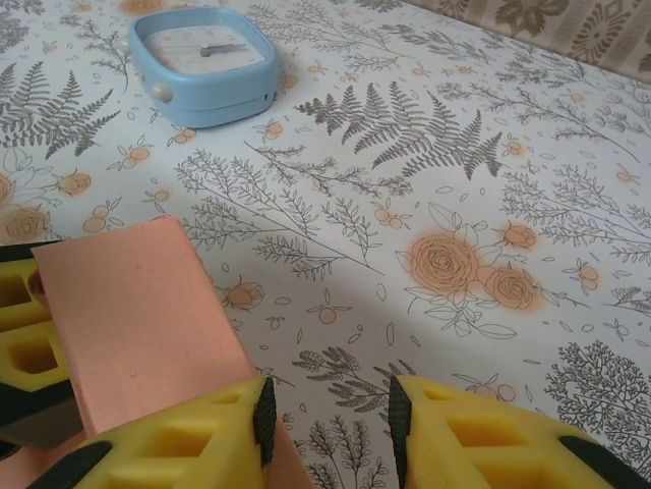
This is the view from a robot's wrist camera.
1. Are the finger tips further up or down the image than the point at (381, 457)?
up
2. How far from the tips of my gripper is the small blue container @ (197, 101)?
22.5 centimetres
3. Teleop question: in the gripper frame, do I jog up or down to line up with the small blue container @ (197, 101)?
up
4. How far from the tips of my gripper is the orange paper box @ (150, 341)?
5.0 centimetres
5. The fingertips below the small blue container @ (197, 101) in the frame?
yes
